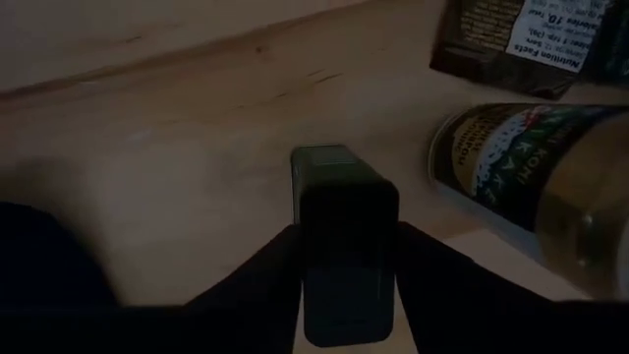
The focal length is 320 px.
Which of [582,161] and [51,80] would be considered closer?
[582,161]

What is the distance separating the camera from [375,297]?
9.9 cm

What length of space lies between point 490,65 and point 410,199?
0.270 ft

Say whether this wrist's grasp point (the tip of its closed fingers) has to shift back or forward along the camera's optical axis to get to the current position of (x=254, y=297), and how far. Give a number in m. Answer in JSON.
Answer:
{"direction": "back", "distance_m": 0.052}

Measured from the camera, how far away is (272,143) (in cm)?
17.2

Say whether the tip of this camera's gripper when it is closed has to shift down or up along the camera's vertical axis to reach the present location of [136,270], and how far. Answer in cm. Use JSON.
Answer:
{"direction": "down", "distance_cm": 3.5}

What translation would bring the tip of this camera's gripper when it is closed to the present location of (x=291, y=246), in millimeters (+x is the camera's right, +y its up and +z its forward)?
(-17, 2, -28)

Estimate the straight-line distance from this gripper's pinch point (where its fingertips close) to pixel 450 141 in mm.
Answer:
76

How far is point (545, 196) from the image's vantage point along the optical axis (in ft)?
0.297

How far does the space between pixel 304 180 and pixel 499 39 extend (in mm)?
133

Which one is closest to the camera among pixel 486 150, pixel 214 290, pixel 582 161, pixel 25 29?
pixel 214 290

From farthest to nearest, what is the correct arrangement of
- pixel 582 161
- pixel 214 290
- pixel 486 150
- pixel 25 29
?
pixel 25 29, pixel 486 150, pixel 582 161, pixel 214 290

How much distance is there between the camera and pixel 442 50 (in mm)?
162

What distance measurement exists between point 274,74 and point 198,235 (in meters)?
0.100

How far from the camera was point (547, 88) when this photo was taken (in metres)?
0.168

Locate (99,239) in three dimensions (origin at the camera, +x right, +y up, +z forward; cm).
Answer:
(-12.4, -3.4, 18.0)

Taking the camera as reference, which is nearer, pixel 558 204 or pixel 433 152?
pixel 558 204

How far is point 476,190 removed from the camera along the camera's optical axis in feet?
0.401

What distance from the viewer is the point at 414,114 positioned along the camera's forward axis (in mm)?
173

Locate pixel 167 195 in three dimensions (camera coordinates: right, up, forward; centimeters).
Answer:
(-8.3, -0.8, 17.5)

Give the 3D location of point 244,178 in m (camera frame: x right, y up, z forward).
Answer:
(-0.040, 0.001, 0.176)

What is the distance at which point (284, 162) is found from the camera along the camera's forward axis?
17.5 centimetres

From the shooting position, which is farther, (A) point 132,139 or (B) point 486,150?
(A) point 132,139

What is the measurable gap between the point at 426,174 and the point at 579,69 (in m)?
0.092

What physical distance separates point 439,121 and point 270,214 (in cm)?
10.8

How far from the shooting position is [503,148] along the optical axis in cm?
11.3

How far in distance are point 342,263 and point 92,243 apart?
159 millimetres
